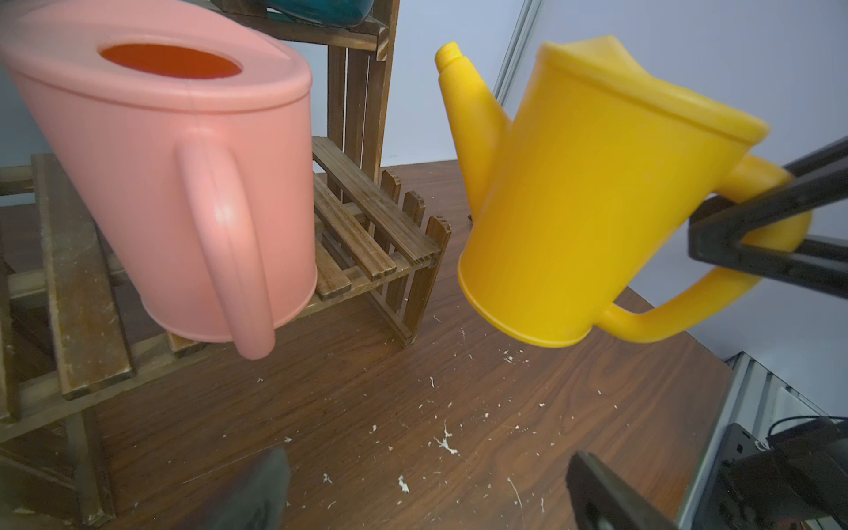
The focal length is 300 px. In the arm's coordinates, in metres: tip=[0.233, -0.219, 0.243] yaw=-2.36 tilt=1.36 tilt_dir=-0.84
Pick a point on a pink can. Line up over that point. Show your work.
Pink can: at (173, 160)
Going straight down, the gripper lands: below the image
Error right in the image ≈ -0.096 m
Error up in the image ≈ 0.058 m
Image right, in the arm's axes = (cos(yaw), sin(yaw)) = (cos(-2.36), sin(-2.36)) = (-0.710, -0.704)
Image up, in the arm's axes = (-sin(yaw), cos(yaw)) = (0.704, -0.710)
Move = error right · image right + error up · image up = -0.096 · (-0.710, -0.704) + 0.058 · (0.704, -0.710) = (0.109, 0.026) m
Target = tip + move = (0.233, -0.219) + (0.109, 0.026) = (0.342, -0.193) m
Length of the move = √(0.109² + 0.026²) = 0.112 m
Lined up before moving (within 0.02 m)? 0.112 ≥ 0.02, so no
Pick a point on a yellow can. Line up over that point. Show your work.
Yellow can: at (573, 206)
Going straight down, the gripper lands: below the image
Error right in the image ≈ 0.051 m
Error up in the image ≈ 0.076 m
Image right, in the arm's axes = (cos(yaw), sin(yaw)) = (cos(-2.36), sin(-2.36)) = (-0.710, -0.704)
Image up, in the arm's axes = (-sin(yaw), cos(yaw)) = (0.704, -0.710)
Move = error right · image right + error up · image up = 0.051 · (-0.710, -0.704) + 0.076 · (0.704, -0.710) = (0.017, -0.090) m
Target = tip + move = (0.233, -0.219) + (0.017, -0.090) = (0.250, -0.309) m
Length of the move = √(0.017² + (-0.090)²) = 0.092 m
Lined up before moving (within 0.02 m)? 0.092 ≥ 0.02, so no
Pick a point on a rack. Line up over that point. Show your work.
Rack: at (366, 206)
Going straight down, the gripper lands: below the image
Error right in the image ≈ -0.047 m
Error up in the image ≈ 0.218 m
Image right, in the arm's axes = (cos(yaw), sin(yaw)) = (cos(-2.36), sin(-2.36)) = (-0.710, -0.704)
Image up, in the arm's axes = (-sin(yaw), cos(yaw)) = (0.704, -0.710)
Move = error right · image right + error up · image up = -0.047 · (-0.710, -0.704) + 0.218 · (0.704, -0.710) = (0.187, -0.122) m
Target = tip + move = (0.233, -0.219) + (0.187, -0.122) = (0.420, -0.341) m
Length of the move = √(0.187² + (-0.122)²) = 0.223 m
Lined up before moving (within 0.02 m)? 0.223 ≥ 0.02, so no
